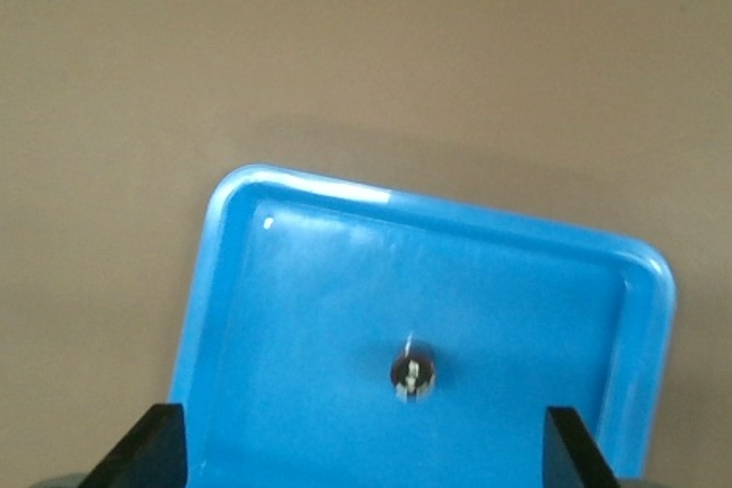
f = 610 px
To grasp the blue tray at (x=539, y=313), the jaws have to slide right.
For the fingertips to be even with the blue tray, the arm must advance 283 millimeters.
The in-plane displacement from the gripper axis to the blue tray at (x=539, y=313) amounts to 111 millimeters to the right and 39 millimeters down.
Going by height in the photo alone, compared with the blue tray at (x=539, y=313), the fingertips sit lower.
